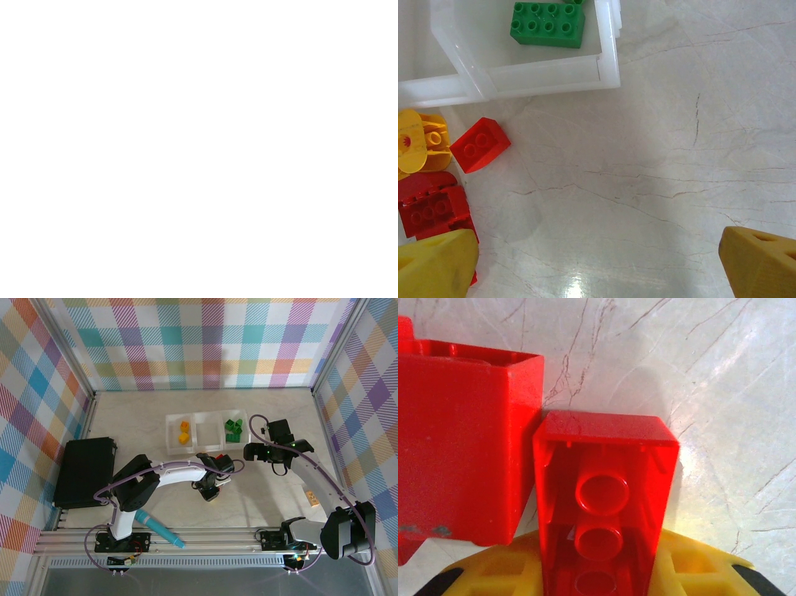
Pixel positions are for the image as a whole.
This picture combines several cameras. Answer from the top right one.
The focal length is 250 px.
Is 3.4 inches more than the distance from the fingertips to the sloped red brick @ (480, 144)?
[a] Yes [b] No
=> [b] No
